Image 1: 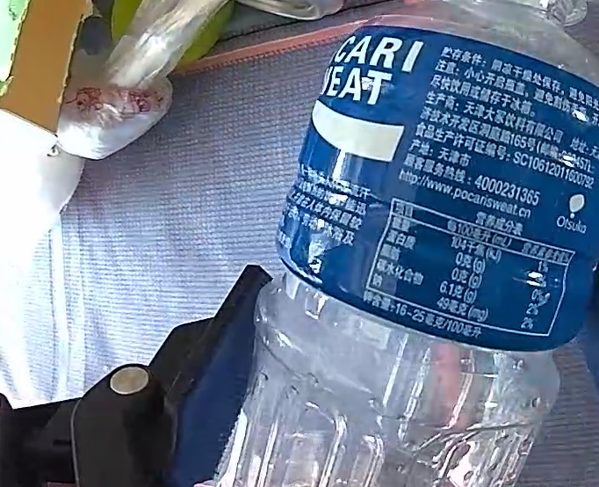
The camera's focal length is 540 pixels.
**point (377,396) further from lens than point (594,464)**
no

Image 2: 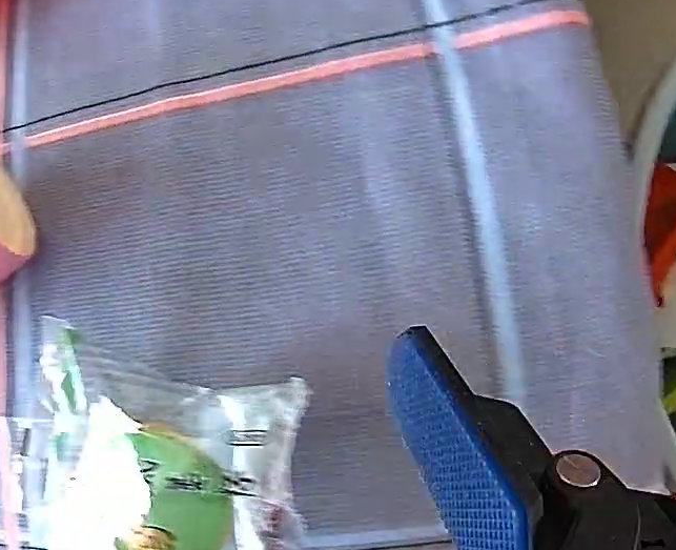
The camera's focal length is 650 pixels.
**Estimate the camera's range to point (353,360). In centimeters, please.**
Around 19 centimetres.

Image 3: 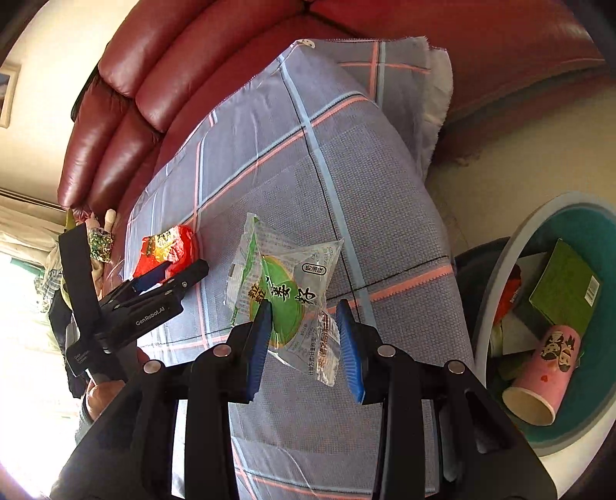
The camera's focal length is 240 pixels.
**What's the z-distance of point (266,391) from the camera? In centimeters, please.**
About 16 centimetres.

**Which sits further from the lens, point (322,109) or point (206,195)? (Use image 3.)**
Point (206,195).

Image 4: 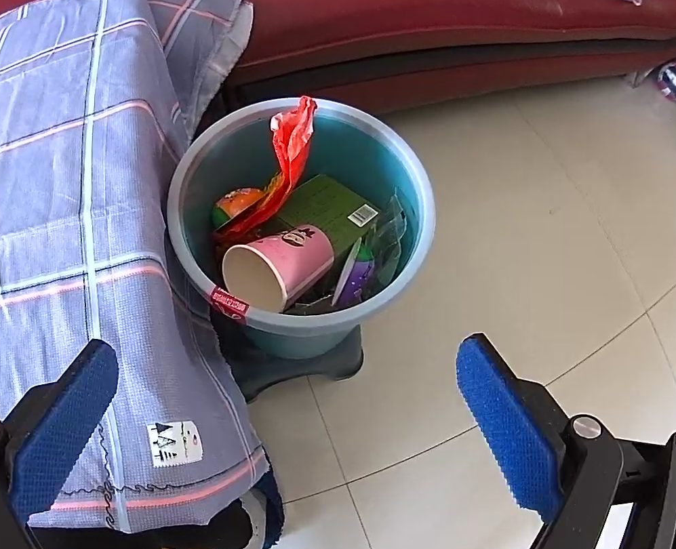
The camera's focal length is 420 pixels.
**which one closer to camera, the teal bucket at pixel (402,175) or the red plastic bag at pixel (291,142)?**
The red plastic bag sits closer.

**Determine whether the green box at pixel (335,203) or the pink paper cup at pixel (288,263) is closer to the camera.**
The pink paper cup is closer to the camera.

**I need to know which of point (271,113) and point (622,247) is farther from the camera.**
It would be point (622,247).

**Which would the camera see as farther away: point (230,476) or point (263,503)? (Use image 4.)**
My answer is point (263,503).

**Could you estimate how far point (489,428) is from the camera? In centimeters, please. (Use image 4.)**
Approximately 10 centimetres.

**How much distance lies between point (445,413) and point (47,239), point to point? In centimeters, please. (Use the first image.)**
My estimate is 19 centimetres.

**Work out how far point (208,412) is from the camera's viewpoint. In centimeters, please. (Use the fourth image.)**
Depth: 28 centimetres.

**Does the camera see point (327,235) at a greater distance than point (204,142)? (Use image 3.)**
no

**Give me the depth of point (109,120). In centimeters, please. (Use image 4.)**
30 centimetres, roughly.

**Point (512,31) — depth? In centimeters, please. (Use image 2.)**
Estimated at 20 centimetres.

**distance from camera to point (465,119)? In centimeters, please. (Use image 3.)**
Roughly 29 centimetres from the viewpoint.

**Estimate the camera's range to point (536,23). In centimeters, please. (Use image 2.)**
Maybe 20 centimetres.

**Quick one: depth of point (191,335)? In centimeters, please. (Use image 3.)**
The depth is 23 centimetres.

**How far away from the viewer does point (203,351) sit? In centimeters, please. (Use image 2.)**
The camera is 20 centimetres from point (203,351).

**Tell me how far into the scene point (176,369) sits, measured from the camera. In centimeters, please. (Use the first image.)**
The depth is 9 centimetres.

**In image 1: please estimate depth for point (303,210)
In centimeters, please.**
9 centimetres or so.

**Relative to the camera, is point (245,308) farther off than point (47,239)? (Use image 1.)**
no

